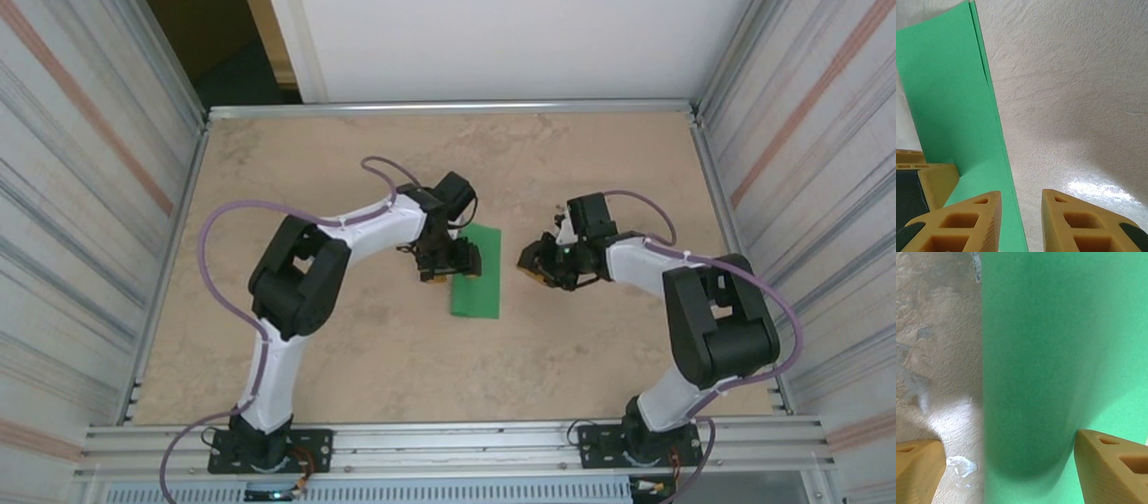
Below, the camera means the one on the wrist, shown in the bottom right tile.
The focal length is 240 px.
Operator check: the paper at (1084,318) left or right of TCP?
right
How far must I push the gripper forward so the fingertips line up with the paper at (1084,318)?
0.3 in
